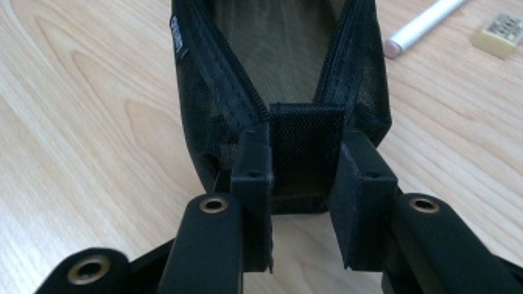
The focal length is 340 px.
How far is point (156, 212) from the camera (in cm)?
15.2
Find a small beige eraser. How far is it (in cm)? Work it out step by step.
Position in the image: (500, 35)
Endpoints: (487, 25), (516, 43)
Size in the image = √((516 − 487)² + (43 − 25)²) = 34 px
Real size ≈ 2.1 cm
Distance = focal length × real size / size in the image = 340 × 2.1 / 34 = 21.0 cm
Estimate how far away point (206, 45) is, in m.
0.101
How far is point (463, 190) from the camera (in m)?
0.163
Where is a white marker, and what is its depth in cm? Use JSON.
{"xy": [435, 14], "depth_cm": 23.0}
